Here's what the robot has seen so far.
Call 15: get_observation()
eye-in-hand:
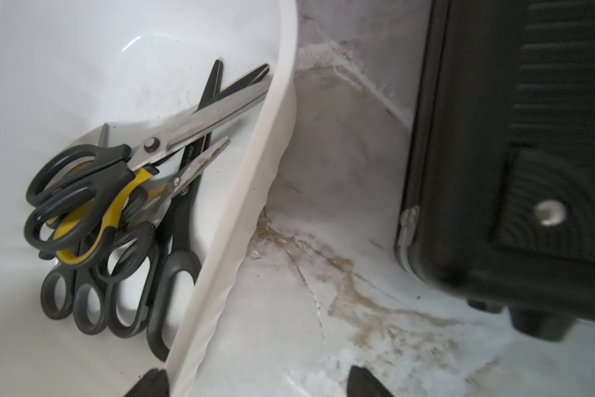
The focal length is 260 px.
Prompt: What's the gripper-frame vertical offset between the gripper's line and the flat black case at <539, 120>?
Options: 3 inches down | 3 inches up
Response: 3 inches up

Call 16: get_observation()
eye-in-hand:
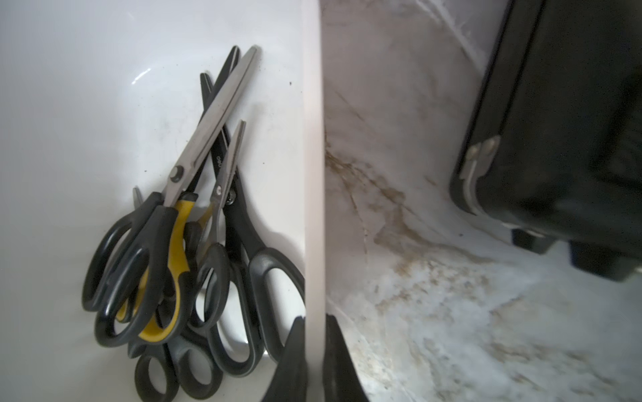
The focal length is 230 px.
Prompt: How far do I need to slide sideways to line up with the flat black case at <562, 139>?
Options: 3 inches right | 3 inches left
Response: 3 inches right

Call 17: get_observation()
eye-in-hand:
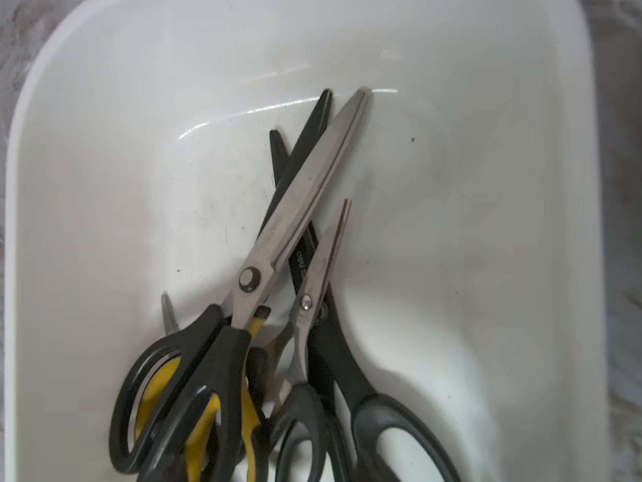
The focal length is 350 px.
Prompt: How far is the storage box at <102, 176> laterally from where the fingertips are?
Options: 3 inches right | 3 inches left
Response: 3 inches left

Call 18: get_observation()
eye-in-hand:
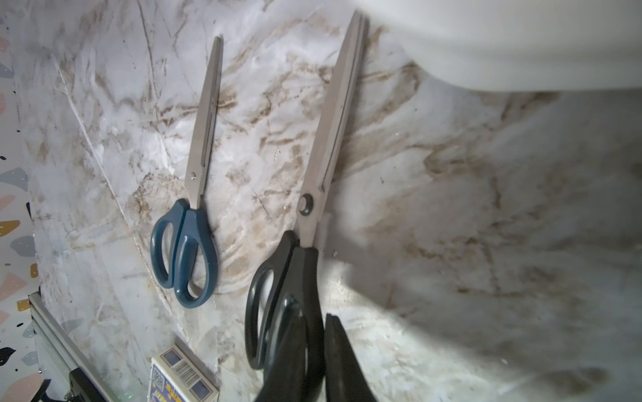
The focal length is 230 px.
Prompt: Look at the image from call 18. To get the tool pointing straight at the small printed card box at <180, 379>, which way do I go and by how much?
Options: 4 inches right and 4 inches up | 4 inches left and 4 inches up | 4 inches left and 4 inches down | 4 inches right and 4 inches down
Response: 4 inches left and 4 inches down

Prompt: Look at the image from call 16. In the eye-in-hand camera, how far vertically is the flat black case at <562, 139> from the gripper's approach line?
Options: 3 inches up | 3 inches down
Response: 3 inches up

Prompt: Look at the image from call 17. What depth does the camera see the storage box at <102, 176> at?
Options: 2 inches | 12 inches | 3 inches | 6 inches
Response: 6 inches

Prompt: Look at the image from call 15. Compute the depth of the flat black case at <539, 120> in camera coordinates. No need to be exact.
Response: 3 inches

